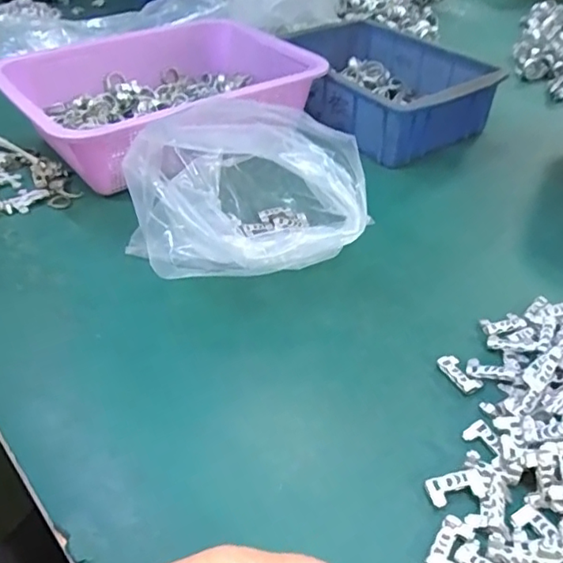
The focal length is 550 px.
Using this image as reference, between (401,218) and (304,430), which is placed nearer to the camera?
(304,430)

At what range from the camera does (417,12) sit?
0.931 m

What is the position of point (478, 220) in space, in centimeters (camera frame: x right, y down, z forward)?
(18.6, -5.8, 52.2)

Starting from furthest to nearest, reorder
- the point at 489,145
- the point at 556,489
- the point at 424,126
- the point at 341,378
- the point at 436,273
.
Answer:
the point at 489,145 → the point at 424,126 → the point at 436,273 → the point at 341,378 → the point at 556,489

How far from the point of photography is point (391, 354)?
1.276ft

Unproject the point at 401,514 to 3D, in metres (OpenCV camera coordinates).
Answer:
(0.064, 0.125, 0.298)

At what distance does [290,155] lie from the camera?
430mm

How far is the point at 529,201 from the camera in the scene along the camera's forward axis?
543mm

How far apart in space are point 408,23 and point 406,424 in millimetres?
761

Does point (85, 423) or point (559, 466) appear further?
point (85, 423)

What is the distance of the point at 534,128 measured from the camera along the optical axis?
25.90 inches

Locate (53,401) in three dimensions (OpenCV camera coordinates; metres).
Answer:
(-0.145, 0.076, 0.352)

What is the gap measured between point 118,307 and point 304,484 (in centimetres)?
19.3

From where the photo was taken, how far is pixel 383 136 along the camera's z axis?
568 millimetres

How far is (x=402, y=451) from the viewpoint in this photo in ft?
1.077

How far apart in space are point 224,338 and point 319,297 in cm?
8.4

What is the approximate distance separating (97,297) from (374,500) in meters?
0.248

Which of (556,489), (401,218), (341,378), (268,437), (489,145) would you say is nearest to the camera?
(556,489)

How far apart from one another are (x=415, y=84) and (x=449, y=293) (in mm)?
364

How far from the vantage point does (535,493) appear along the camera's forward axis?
11.81 inches

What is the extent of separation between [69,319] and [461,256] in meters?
0.323

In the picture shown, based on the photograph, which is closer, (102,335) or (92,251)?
(102,335)

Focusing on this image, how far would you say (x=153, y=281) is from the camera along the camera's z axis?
42.8cm
